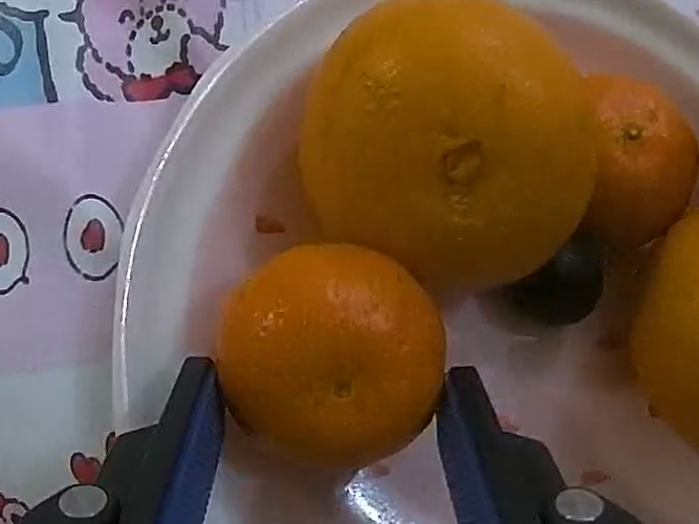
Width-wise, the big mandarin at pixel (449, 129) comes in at 5.8 centimeters.
